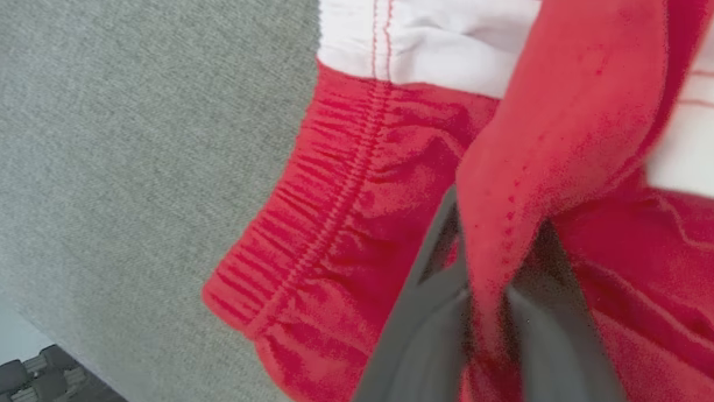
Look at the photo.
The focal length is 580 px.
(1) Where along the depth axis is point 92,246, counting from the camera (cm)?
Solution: Roughly 23.1 cm from the viewpoint.
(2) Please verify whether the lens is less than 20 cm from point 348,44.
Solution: yes
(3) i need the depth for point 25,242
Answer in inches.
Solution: Roughly 9.6 in.
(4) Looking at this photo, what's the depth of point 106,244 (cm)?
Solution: Approximately 22.7 cm.
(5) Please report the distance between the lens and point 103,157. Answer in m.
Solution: I'd estimate 0.222 m.
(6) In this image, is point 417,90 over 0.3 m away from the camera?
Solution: no
